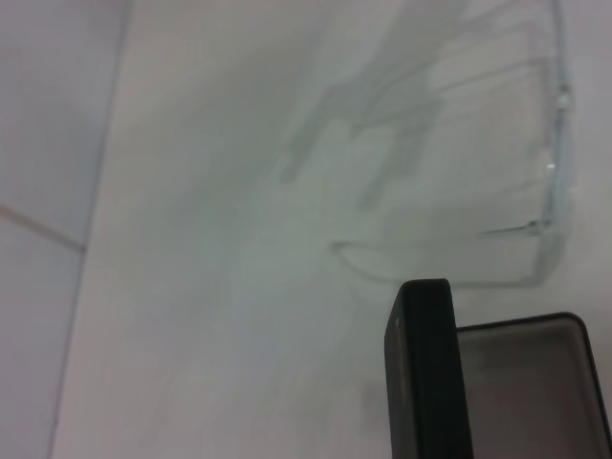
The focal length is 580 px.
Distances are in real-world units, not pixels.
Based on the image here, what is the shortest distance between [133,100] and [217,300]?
0.273 meters

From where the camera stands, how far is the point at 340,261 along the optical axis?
14.64 inches

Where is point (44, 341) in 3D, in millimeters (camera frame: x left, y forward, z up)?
(195, 450, -84)

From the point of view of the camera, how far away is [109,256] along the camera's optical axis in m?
0.504

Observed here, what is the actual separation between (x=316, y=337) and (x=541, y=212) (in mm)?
148

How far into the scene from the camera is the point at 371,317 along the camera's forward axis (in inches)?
13.51

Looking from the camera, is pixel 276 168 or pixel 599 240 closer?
pixel 599 240

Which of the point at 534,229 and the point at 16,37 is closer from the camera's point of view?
the point at 534,229

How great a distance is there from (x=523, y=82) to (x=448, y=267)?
0.405 ft

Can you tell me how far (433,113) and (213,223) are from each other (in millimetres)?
183

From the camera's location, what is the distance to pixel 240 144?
47.3 centimetres

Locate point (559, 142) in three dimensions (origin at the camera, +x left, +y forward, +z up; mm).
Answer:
(-144, 326, 50)

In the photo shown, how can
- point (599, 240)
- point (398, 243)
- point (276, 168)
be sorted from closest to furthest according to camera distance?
1. point (599, 240)
2. point (398, 243)
3. point (276, 168)

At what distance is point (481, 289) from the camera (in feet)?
1.033

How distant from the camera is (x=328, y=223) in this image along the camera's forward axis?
39.0cm

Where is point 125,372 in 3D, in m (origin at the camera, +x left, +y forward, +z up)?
(0.129, 0.436, -0.104)

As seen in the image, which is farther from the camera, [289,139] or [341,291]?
[289,139]

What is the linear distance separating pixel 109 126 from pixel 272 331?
31.1 centimetres

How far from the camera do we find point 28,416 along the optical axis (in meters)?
0.422

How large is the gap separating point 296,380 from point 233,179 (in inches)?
6.93

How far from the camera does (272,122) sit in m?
0.463

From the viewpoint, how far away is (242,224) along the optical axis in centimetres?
43.4

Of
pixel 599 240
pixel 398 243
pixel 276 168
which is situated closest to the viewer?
pixel 599 240
